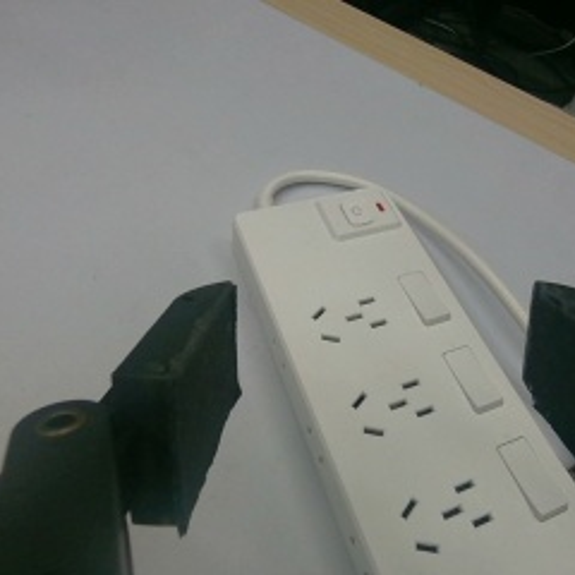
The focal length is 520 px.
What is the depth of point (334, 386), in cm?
21.0
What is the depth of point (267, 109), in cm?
35.8
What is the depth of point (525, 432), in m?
0.206
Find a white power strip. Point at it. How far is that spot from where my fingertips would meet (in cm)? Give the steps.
Where the fingertips would meet: at (375, 317), depth ≈ 11.2 cm
White power strip: at (403, 396), depth ≈ 21.0 cm
Ahead = object depth − fingertip depth = 21.0 − 11.2 = 9.8 cm
Right of the fingertips ≈ 1.9 cm
Down from the fingertips ≈ 3.8 cm
Total distance = √(ahead² + right² + down²) = √(9.8² + 1.9² + 3.8²) = 10.7 cm
